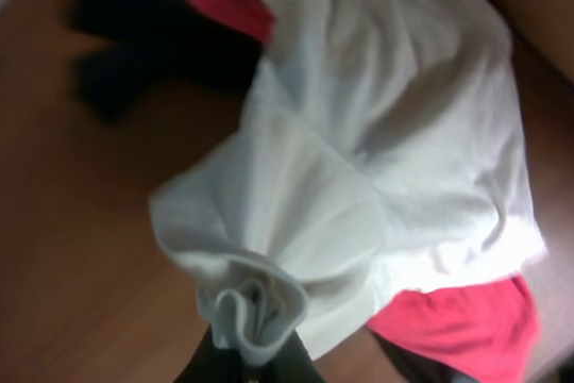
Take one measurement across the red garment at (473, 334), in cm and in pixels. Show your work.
True size ≈ 15.9 cm
Endpoints: (397, 346), (539, 325)
Size in the image = √((539 - 397)² + (346 - 325)²) = 144 px
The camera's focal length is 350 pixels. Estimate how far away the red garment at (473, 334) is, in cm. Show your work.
Depth = focal length × true size / size in the image = 350 × 15.9 / 144 = 38.6 cm
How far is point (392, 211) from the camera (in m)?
0.34
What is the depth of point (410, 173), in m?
0.35
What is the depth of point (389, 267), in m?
0.35
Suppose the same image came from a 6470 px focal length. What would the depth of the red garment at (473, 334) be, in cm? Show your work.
Depth = focal length × true size / size in the image = 6470 × 15.9 / 144 = 714.4 cm
